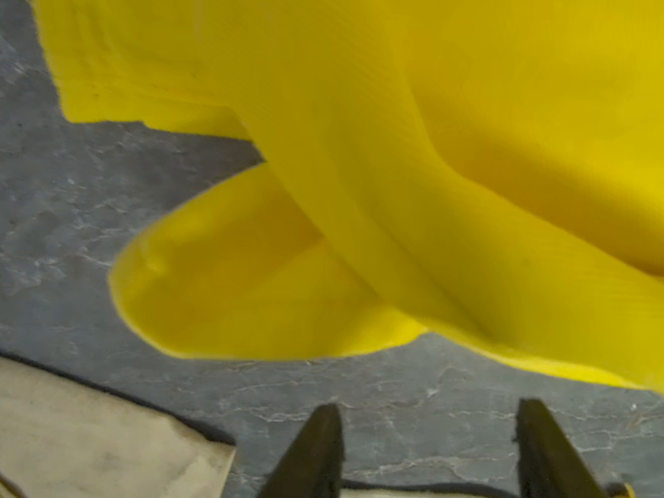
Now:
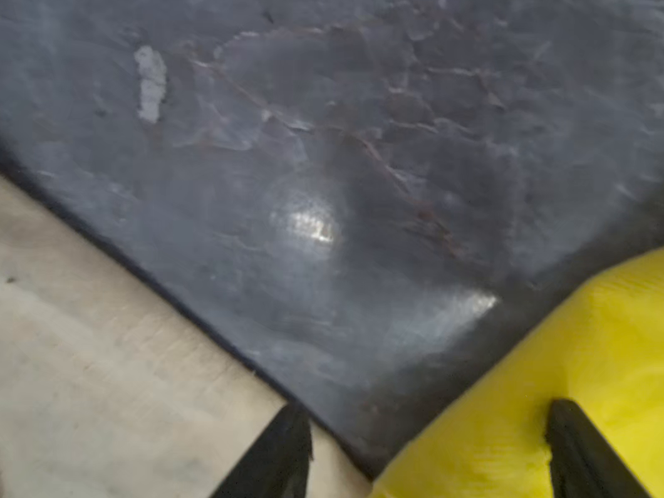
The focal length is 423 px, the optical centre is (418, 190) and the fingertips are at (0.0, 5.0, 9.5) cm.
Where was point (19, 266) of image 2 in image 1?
out of view
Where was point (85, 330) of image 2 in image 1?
[16, 402]
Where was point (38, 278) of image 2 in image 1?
out of view
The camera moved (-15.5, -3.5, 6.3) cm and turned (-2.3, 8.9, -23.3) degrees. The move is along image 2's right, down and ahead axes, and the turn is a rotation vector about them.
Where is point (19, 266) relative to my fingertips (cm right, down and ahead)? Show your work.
Match in image 1: out of view, so can't triangulate
Depth by eye ≈ 9.8 cm
Right of the camera = (x - centre x) × depth / focal length = (19 - 418) × 9.8 / 423 = -9.2 cm
Down from the camera = (y - centre y) × depth / focal length = (266 - 190) × 9.8 / 423 = 1.8 cm
From the fingertips = (right, down, depth) - fingertips = (-9.2, 1.8, 9.8) - (0.0, 5.0, 9.5) = (-9.2, -3.2, 0.3) cm
Would closing now pinch that exact spot? no
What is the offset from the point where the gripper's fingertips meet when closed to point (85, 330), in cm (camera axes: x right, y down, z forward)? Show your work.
Match in image 1: (16, 402)
Lens distortion: small
Corrected for the turn = (16, 402) rotated by (2.3, -8.9, 23.3) degrees = (-187, 199)
Shift in x = -187 - 85 = -272 px
Pixels from centre = -187 - 418 = -605 px
Depth = (focal length × move right - pixels from centre × move ahead) / shift = (423 × (-15.5) - (-605) × 6.3) / (-272) = (-6556.5 - (-3811.5)) / (-272) = -2745 / (-272) = 10.1 cm
Right of the camera ≈ -8.0 cm
Down from the camera ≈ 3.1 cm
From the fingertips = (right, down, depth) - fingertips = (-8.0, 3.1, 10.1) - (0.0, 5.0, 9.5) = (-8.0, -1.9, 0.6) cm
Would closing now pinch that exact spot? no
